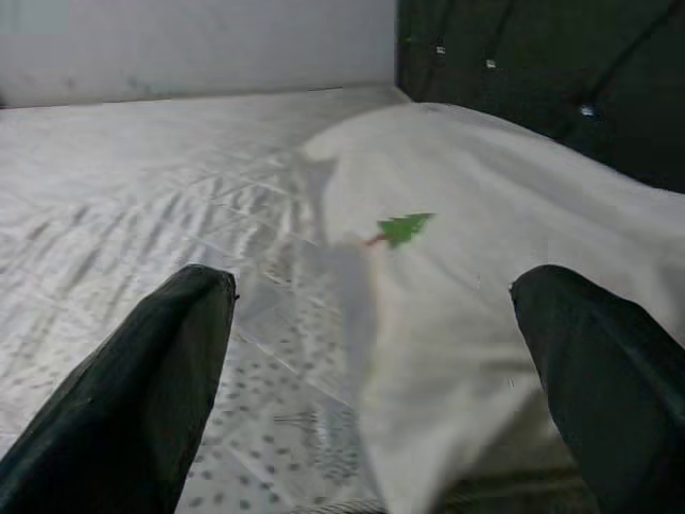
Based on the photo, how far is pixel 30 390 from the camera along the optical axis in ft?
1.33

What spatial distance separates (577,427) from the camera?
0.264 ft

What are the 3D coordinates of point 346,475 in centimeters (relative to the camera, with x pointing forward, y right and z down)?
(33.2, 0.2, 17.1)

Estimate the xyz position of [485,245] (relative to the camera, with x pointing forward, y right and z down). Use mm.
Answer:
(322, 105, -5)

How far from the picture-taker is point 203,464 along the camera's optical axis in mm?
340

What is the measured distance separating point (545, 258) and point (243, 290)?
348mm

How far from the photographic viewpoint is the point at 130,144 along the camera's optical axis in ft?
3.34

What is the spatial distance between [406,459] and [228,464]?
15.2cm

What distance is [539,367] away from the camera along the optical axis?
0.312 ft

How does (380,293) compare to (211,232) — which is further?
(211,232)

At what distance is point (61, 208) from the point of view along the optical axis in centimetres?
74.4

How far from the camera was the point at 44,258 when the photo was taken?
605mm

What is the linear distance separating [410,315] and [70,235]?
58.9cm

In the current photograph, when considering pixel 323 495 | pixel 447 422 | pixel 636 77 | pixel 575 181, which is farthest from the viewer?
pixel 636 77

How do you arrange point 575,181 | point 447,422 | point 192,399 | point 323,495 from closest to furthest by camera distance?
point 192,399, point 447,422, point 323,495, point 575,181

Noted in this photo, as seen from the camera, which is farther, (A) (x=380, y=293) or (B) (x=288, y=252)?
(B) (x=288, y=252)

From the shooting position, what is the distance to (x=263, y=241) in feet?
2.05

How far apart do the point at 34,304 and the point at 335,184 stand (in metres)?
0.39

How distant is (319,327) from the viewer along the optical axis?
0.47 m

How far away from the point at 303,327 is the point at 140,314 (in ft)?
1.34

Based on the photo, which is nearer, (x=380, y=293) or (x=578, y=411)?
(x=578, y=411)

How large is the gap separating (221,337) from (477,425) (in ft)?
0.73

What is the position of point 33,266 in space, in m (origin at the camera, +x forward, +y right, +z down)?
(0.590, -0.420, 0.019)
